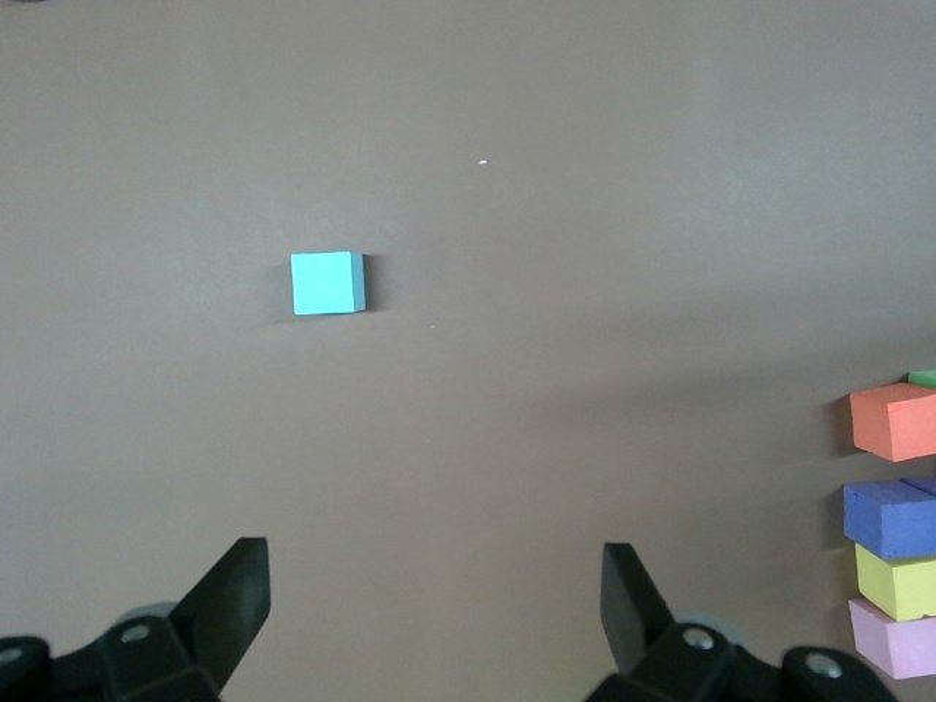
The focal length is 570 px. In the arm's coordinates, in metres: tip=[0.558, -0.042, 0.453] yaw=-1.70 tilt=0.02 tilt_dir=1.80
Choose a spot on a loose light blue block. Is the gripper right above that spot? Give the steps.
Loose light blue block: pixel (325, 282)
Spot straight below the gripper: (470, 374)
Error right in the image ≈ -0.137 m
Error up in the image ≈ 0.100 m
Image right, in the arm's axes = (cos(yaw), sin(yaw)) = (cos(-1.70), sin(-1.70)) = (-0.129, -0.992)
Image up, in the arm's axes = (-sin(yaw), cos(yaw)) = (0.992, -0.129)
Move = error right × image right + error up × image up = -0.137 × (-0.129, -0.992) + 0.100 × (0.992, -0.129) = (0.117, 0.123) m
Goal = tip + move = (0.558, -0.042) + (0.117, 0.123) = (0.675, 0.081) m
Distance to move = √(0.117² + 0.123²) = 0.170 m
Lined up (within 0.02 m)? 0.170 ≥ 0.02, so no
